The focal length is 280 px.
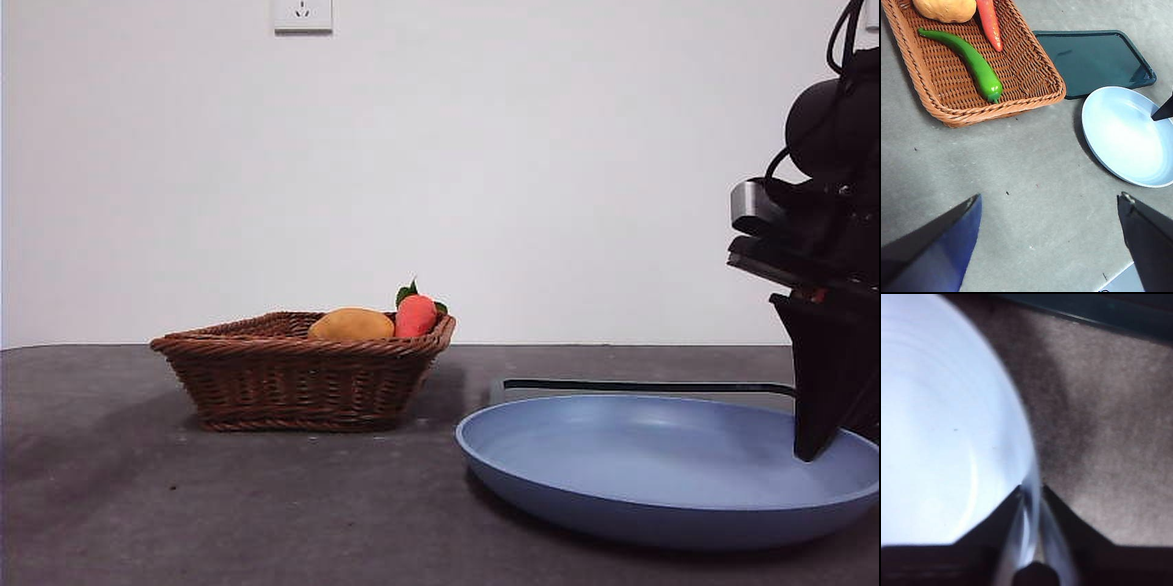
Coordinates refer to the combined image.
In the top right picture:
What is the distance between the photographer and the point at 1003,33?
0.469 m

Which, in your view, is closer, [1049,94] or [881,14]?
[1049,94]

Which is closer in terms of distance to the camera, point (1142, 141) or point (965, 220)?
point (965, 220)

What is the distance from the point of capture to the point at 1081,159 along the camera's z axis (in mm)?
416

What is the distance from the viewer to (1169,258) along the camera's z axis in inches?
3.32

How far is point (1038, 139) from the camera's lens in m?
0.410

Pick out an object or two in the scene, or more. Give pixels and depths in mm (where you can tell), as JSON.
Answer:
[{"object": "yellow-orange fruit", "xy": [944, 6]}, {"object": "wicker basket", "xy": [1004, 103], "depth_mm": 339}, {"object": "glossy green pepper", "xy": [968, 60], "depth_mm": 403}, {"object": "dark teal tray", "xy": [1095, 58], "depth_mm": 554}, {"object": "red-orange carrot", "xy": [991, 25], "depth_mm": 454}, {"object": "plate", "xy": [1132, 140], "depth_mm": 469}]

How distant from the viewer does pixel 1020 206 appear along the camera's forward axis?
348 millimetres

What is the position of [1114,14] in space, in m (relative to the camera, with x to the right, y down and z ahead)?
(0.222, -0.333, 0.685)

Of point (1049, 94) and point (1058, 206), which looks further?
point (1049, 94)

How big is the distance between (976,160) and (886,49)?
210 millimetres

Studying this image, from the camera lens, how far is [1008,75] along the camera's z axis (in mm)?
449

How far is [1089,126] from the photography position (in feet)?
1.486

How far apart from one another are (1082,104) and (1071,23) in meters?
0.231

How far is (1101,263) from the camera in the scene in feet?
1.119

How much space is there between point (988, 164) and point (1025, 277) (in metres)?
0.142

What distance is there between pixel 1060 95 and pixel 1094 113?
10.9 cm

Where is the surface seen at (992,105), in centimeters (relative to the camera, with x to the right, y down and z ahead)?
(-4.0, -4.8, 33.2)
